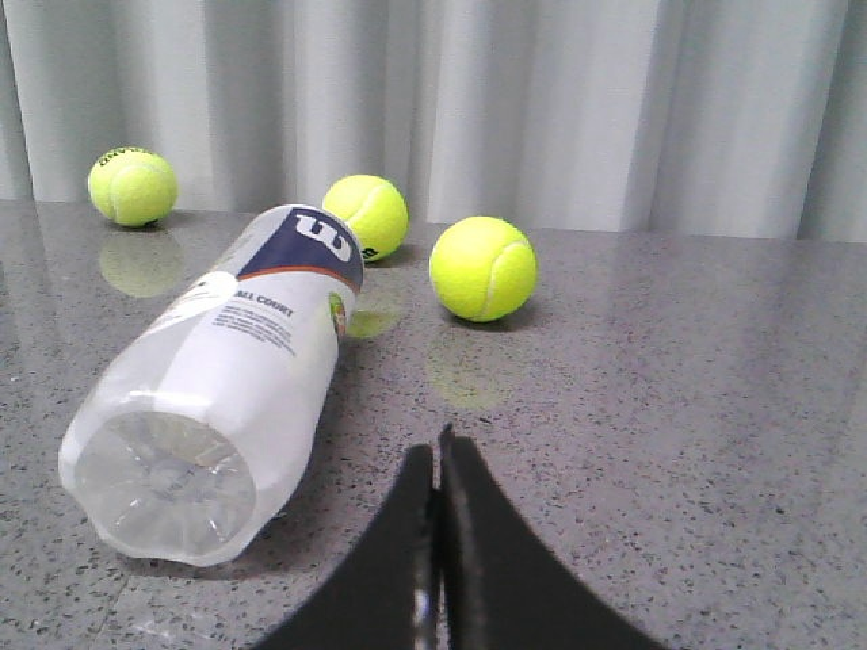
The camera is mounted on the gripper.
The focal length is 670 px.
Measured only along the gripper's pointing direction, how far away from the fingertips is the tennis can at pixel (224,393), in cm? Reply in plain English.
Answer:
To be level with the tennis can at pixel (224,393), the gripper must still advance 8.4 cm.
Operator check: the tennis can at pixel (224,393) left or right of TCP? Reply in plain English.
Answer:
Aligning the TCP with the tennis can at pixel (224,393) requires a shift to the left.
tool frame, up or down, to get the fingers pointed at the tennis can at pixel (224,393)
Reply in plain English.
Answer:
In gripper coordinates, the vertical direction toward the tennis can at pixel (224,393) is down.
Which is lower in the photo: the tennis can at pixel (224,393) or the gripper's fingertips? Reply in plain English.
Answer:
The gripper's fingertips are lower in the photo.
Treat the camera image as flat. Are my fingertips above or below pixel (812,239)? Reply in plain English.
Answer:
The fingertips appear below pixel (812,239) in the camera image.
